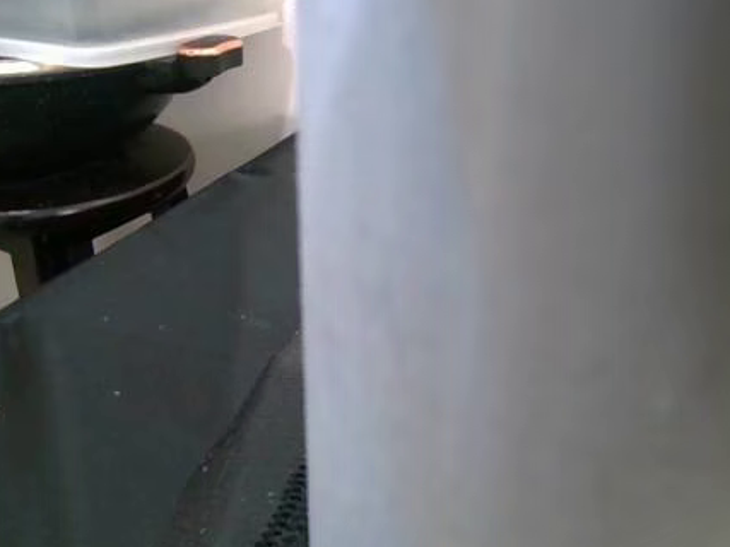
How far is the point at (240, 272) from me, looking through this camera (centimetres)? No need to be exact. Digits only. 37
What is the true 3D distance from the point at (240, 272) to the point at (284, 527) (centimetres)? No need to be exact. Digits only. 32
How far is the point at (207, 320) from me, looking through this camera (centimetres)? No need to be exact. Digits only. 34
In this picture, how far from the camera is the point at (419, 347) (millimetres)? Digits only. 58
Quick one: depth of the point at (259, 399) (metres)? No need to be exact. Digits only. 0.08
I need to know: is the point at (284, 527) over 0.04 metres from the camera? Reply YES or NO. YES.
